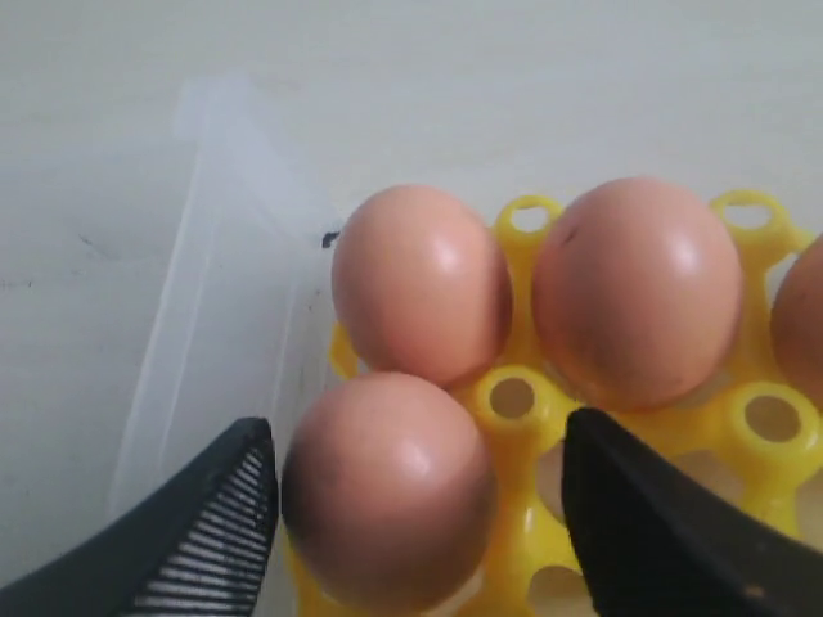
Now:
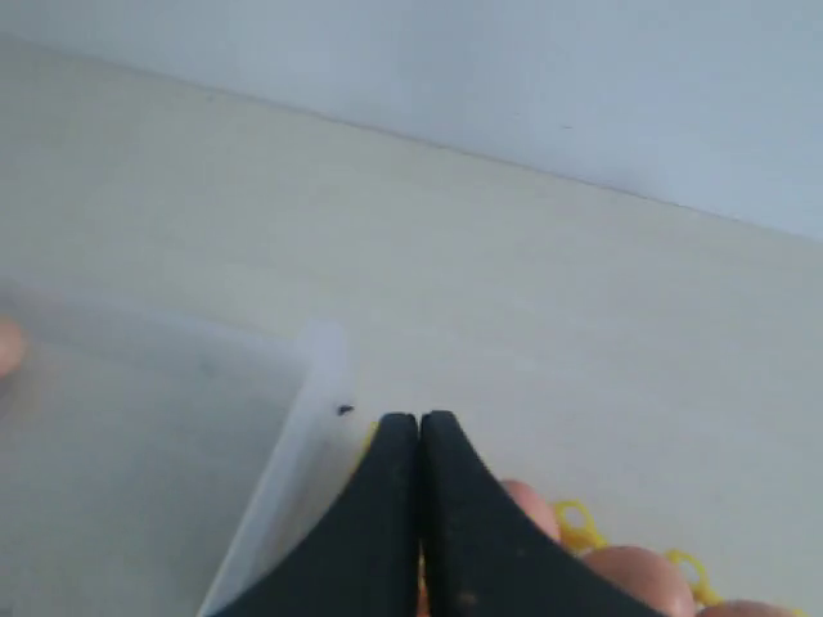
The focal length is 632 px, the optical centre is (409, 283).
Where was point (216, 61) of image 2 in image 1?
out of view
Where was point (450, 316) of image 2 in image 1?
[441, 64]
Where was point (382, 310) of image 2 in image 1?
[341, 98]
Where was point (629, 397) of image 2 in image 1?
[760, 52]
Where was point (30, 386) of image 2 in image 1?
out of view
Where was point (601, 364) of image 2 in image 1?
[695, 27]
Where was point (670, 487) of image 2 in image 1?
out of view
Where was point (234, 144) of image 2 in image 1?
out of view
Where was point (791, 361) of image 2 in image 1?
out of view
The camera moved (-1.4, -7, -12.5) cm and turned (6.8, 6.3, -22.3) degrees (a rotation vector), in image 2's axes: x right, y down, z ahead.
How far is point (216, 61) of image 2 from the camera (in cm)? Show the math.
In image 1: out of view, so can't triangulate
Estimated depth ≈ 49.7 cm
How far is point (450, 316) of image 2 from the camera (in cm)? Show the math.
In image 1: (441, 64)
Lens distortion: small
Without the rotation = (441, 64) rotated by (-6.8, -6.3, 22.3) degrees = (437, 158)
Shift in y = 158 - 316 = -158 px
Pixels from centre = 158 - 283 = -125 px
Depth = (focal length × move down - pixels from centre × move ahead) / shift = (632 × (-7) - (-125) × (-12.5)) / (-158) = (-4424 - 1562.5) / (-158) = -5986.5 / (-158) = 37.9 cm
